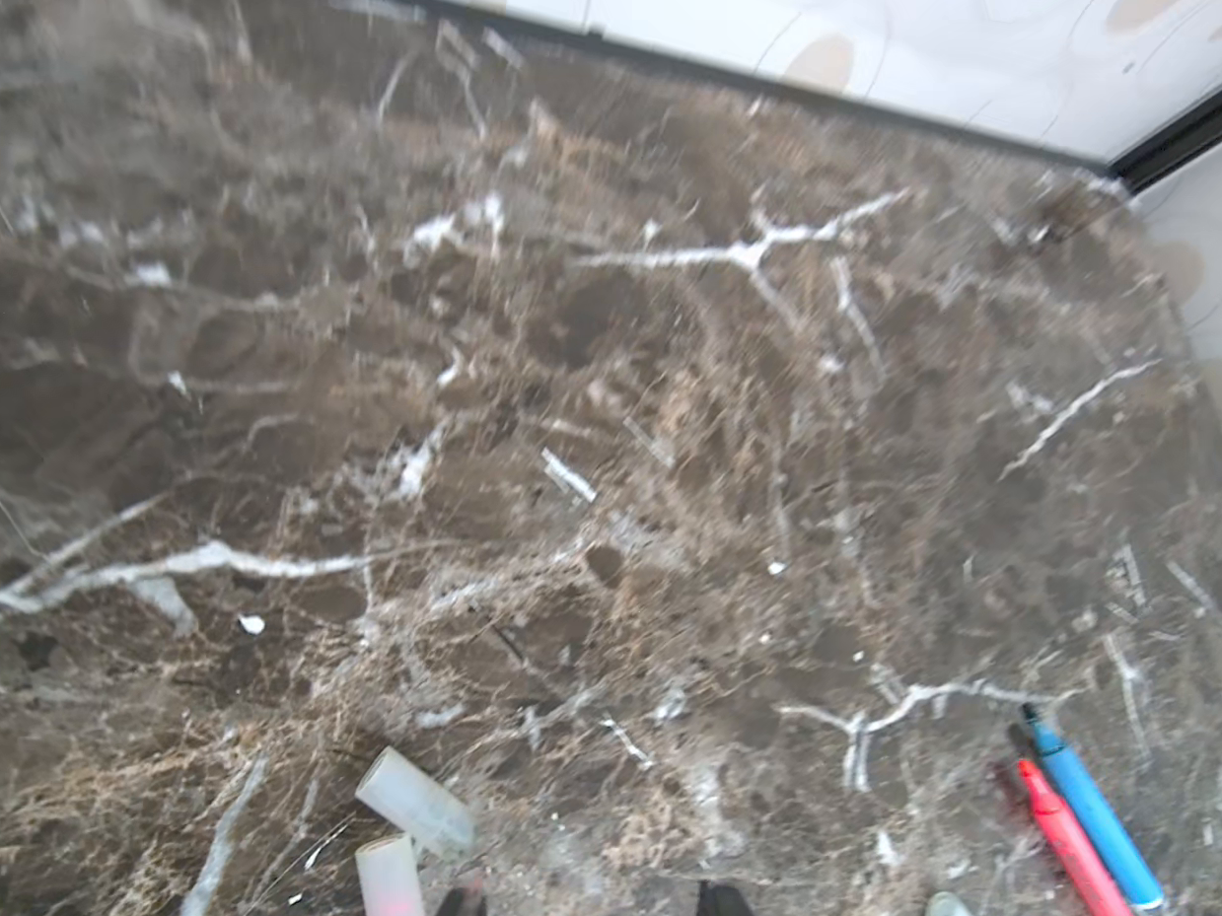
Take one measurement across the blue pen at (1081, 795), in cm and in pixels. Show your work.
Actual size ≈ 11.9 cm
Endpoints: (1024, 705), (1153, 908)
Size in the image = √((1153 - 1024)² + (908 - 705)²) = 241 px
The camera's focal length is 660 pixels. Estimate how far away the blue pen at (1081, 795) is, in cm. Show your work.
Distance from the camera = focal length · actual size / size in the image = 660 · 11.9 / 241 = 32.6 cm
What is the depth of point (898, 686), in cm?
31.1
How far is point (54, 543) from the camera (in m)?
0.177
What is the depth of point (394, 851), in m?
0.185
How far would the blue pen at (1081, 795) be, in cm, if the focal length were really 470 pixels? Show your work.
Distance from the camera = focal length · actual size / size in the image = 470 · 11.9 / 241 = 23.2 cm
